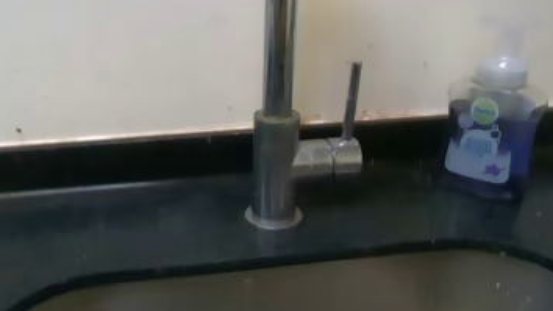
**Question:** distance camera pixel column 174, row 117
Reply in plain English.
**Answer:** About 49.0cm.

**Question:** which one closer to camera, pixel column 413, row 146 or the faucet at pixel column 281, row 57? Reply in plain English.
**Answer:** The faucet at pixel column 281, row 57 is closest.

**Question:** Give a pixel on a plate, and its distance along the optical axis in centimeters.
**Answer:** This photo doesn't show any plate.

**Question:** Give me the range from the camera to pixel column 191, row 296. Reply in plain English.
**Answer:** The camera is 39.5cm from pixel column 191, row 296.

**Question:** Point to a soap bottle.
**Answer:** column 491, row 124

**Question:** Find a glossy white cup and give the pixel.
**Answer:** I can't see the glossy white cup here.

